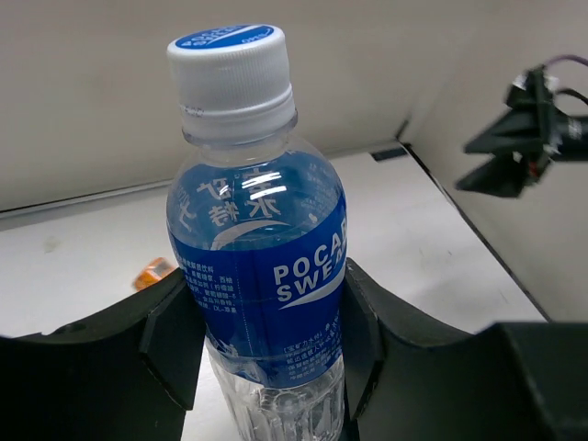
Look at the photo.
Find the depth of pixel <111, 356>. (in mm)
Estimated at 65 millimeters.
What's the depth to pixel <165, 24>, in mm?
508 millimeters from the camera.
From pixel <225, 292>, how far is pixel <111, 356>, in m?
About 0.038 meters, straight-line.
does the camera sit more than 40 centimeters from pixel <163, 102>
yes
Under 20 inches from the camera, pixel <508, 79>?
no
